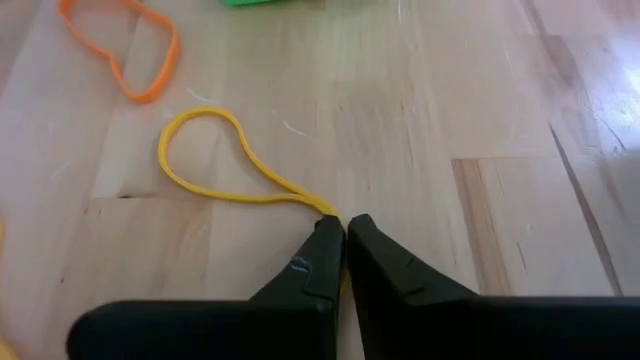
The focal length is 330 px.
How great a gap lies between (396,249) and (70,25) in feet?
0.592

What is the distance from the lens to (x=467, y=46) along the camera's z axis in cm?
15.3

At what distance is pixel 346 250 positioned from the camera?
97 millimetres

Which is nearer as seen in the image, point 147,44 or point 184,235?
point 184,235

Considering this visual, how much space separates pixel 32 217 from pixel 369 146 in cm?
12.6

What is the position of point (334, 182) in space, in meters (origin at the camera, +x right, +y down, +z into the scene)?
(0.006, 0.002, 0.122)

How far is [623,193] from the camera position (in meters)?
0.121

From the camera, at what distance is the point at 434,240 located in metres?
0.113

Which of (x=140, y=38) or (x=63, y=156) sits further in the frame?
(x=140, y=38)

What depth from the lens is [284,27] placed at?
0.513 ft

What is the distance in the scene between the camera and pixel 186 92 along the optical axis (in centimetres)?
13.9

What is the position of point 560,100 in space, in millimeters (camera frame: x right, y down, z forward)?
(105, -33, 140)

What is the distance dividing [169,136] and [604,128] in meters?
0.178

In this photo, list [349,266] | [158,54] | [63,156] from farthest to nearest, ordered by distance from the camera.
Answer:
[158,54], [63,156], [349,266]

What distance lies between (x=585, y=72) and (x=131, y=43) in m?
0.210

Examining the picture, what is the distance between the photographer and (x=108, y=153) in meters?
0.126

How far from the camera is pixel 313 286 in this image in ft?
0.204

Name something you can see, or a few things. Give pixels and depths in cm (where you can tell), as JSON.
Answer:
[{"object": "orange band", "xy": [125, 54]}, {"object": "yellow rubber band", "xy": [205, 165]}, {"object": "table", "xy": [480, 91], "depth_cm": 14.1}]
